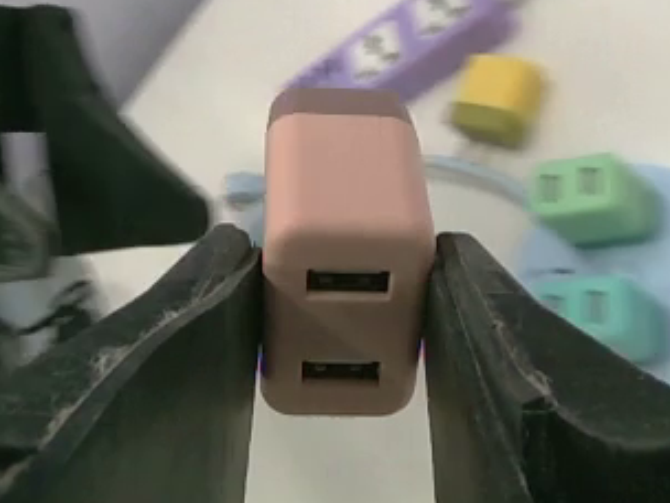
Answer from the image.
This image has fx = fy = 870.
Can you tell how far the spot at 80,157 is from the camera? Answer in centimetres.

About 32.0 cm from the camera.

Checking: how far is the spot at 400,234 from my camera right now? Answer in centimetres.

Looks like 12.3 cm.

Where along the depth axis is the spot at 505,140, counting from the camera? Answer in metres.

Around 0.458 m.

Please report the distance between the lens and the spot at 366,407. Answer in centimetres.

Estimated at 14.1 cm.

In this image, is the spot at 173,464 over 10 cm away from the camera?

no

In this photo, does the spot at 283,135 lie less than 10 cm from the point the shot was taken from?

no

